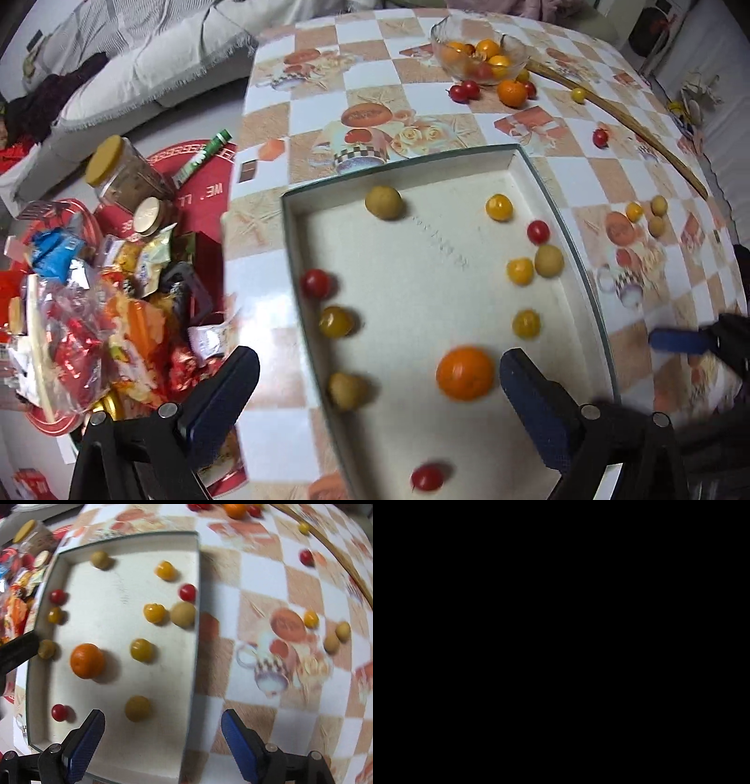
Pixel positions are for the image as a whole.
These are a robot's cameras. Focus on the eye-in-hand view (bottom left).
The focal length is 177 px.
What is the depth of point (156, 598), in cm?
19.3
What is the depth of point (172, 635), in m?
0.19
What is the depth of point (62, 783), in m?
0.05
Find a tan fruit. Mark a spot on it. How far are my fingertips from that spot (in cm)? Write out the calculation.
Where the fingertips would meet: pixel (164, 714), depth ≈ 12.9 cm
Tan fruit: pixel (137, 708), depth ≈ 16.4 cm
Forward = object depth - fingertip depth = 16.4 - 12.9 = 3.5 cm
Right of the fingertips ≈ -2.5 cm
Down from the fingertips ≈ 0.5 cm
Straight-line distance = sqrt(forward^2 + right^2 + down^2) = sqrt(3.5^2 + (-2.5)^2 + 0.5^2) = 4.3 cm
